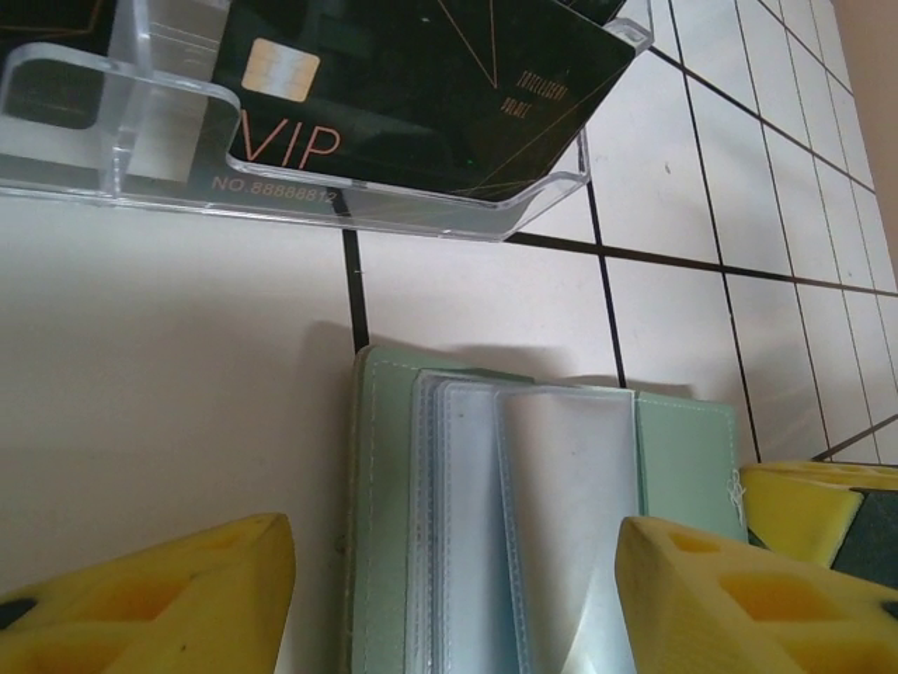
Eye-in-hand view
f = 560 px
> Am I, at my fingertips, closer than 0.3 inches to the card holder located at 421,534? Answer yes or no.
No.
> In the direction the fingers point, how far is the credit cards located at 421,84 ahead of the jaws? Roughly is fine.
Roughly 0.04 metres.
